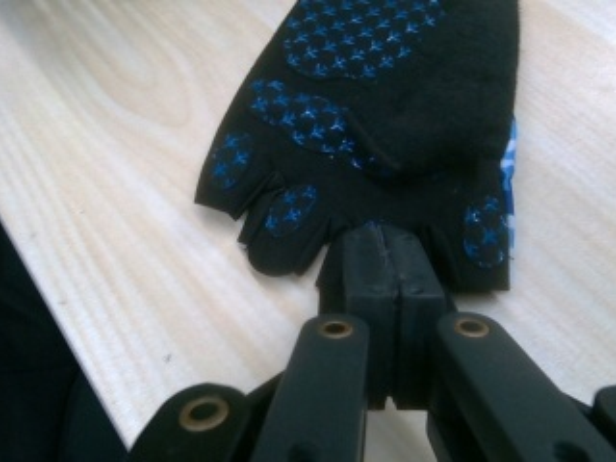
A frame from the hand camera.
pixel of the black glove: column 384, row 106
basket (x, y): Not in this picture
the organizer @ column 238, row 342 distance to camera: Not in the image
